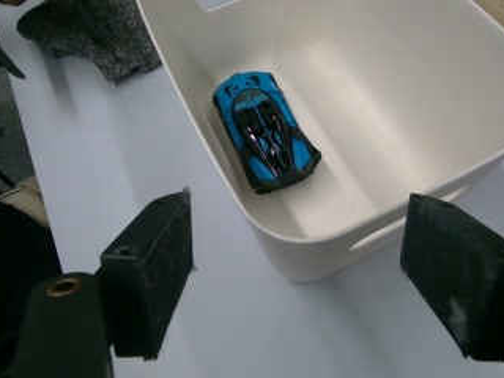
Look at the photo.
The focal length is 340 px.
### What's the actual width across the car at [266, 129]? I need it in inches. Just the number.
2.5

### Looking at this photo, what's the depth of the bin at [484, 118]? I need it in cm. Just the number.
25.3

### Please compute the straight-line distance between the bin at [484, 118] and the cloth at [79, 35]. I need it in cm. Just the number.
41.6

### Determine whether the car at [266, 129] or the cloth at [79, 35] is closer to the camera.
car

